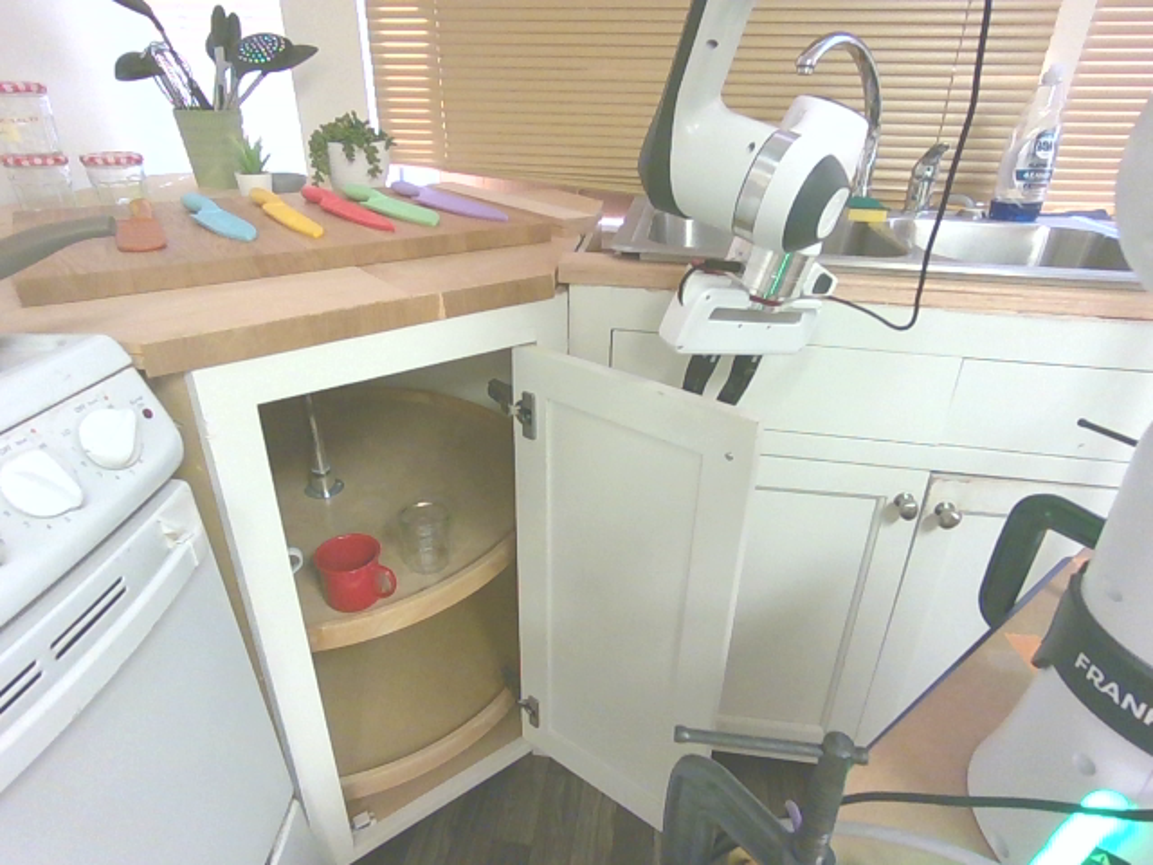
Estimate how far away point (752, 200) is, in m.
0.580
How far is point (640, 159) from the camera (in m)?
0.621
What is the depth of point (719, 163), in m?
0.582
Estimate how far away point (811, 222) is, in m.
0.575
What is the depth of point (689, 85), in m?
0.565
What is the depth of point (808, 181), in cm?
55.9
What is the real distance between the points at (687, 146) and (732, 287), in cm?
15.4
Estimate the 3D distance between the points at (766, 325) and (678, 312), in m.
0.116
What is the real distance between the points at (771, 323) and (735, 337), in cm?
4.8
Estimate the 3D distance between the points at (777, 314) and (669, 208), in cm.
19.2
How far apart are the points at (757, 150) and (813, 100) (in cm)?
10.0
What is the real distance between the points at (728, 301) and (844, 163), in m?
0.169
